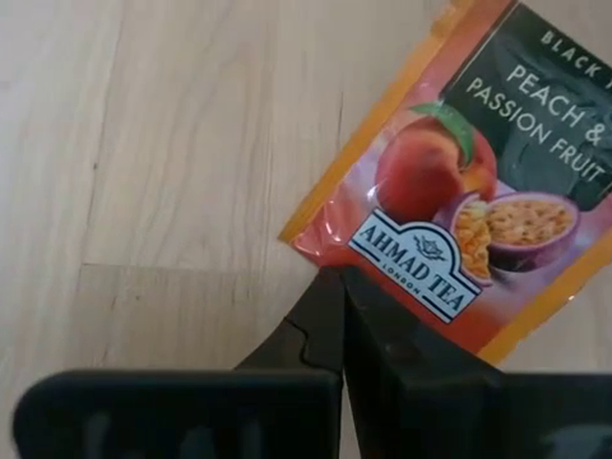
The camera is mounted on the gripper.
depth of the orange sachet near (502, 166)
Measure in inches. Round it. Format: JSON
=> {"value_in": 4}
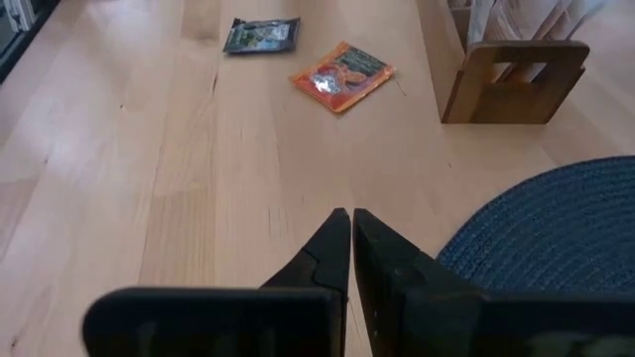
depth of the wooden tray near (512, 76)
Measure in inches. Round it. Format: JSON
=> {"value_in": 8}
